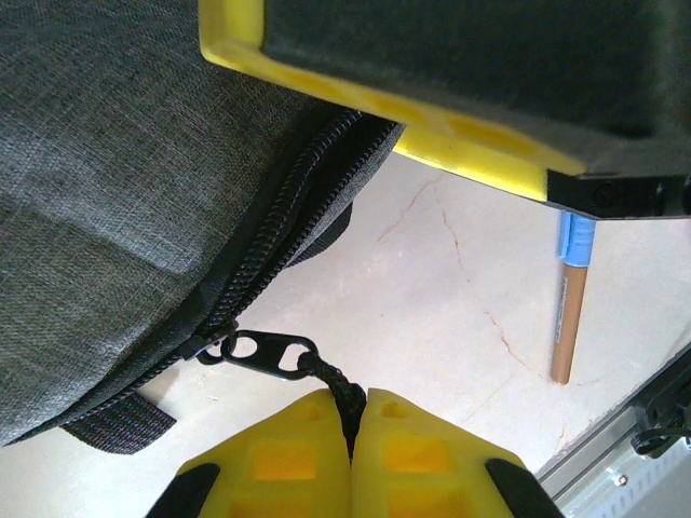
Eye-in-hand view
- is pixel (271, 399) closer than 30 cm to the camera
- Yes.
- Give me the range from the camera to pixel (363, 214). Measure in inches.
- 7.3 in.
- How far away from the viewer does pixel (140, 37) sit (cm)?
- 10.1 cm.
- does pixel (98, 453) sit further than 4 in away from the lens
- Yes.
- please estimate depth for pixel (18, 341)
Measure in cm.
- 10.8 cm.
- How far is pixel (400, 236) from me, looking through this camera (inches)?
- 7.7 in.
